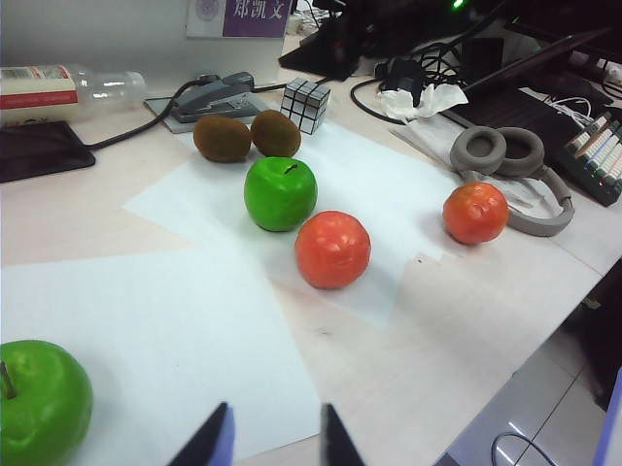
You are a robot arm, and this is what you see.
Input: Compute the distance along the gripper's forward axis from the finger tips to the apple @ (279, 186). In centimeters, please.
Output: ~35.2 centimeters
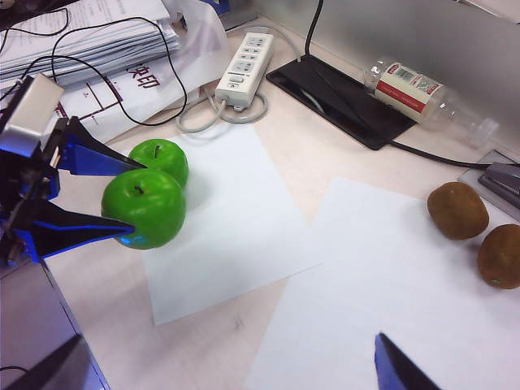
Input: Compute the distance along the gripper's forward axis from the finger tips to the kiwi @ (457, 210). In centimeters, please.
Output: ~29.9 centimeters
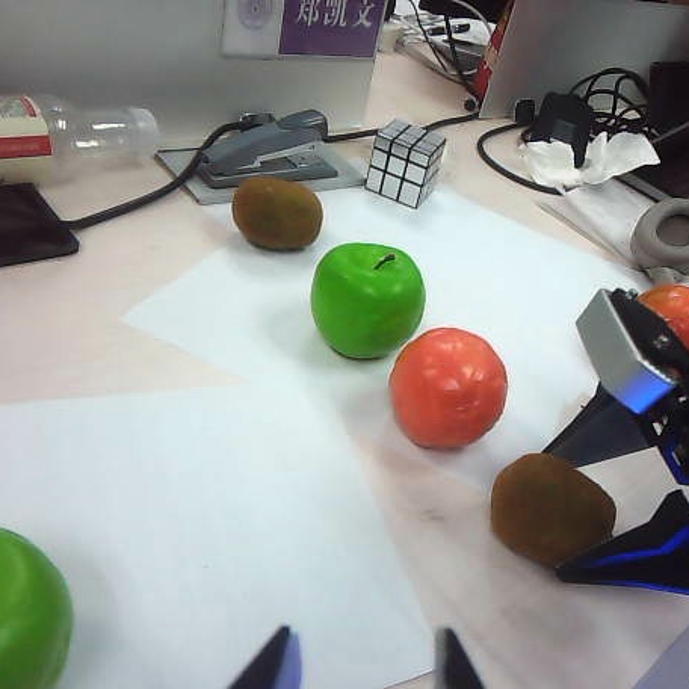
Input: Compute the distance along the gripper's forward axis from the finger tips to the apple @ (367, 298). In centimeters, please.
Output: ~34.9 centimeters
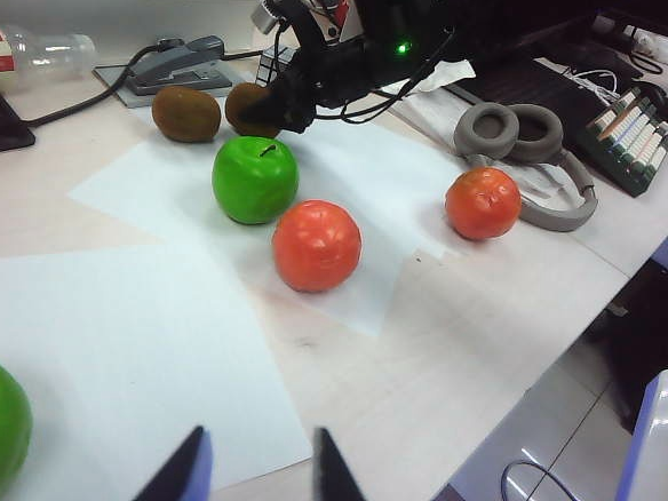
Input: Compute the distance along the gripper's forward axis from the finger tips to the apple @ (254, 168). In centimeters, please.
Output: ~35.4 centimeters
